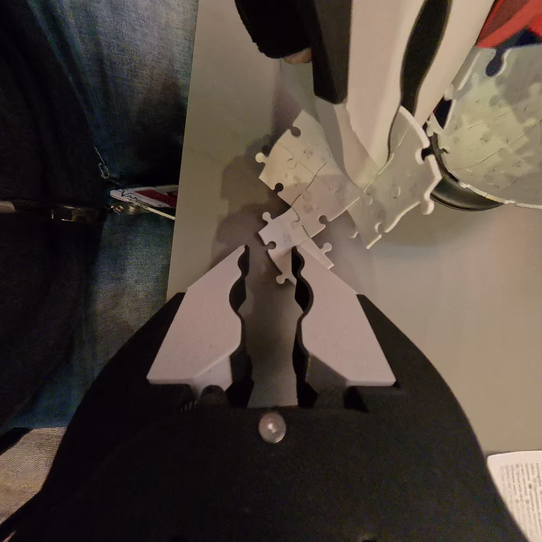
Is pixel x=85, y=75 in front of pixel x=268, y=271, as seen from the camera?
No.
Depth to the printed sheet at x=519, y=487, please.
0.147 meters.
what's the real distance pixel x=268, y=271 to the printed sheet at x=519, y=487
0.213 meters.
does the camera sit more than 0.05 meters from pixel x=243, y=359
Yes.
